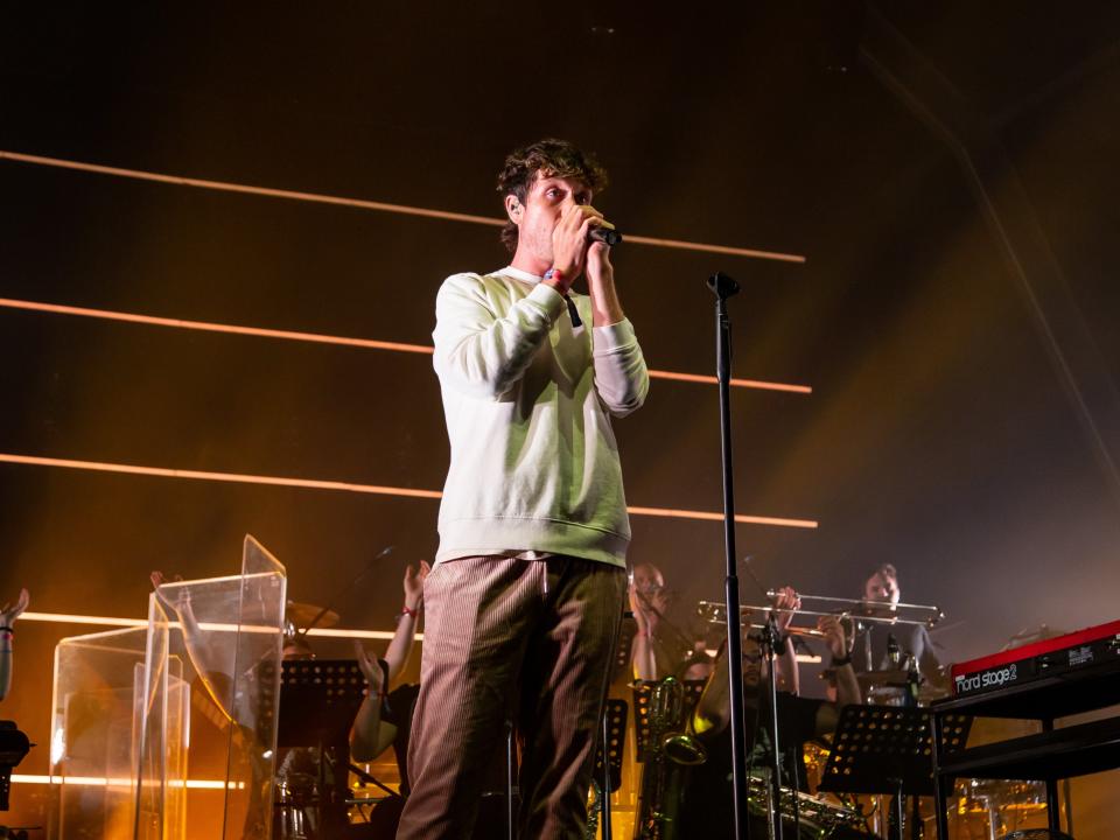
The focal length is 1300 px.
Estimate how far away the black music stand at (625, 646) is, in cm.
612.1
